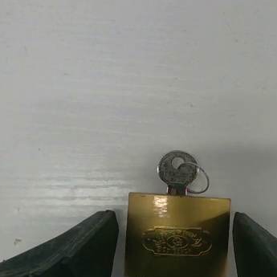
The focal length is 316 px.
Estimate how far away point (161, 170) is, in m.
0.152
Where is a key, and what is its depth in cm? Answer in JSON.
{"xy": [177, 169], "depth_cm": 15.3}
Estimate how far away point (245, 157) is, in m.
0.163
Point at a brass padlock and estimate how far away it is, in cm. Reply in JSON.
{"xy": [177, 239], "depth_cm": 14.3}
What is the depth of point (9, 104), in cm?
15.7
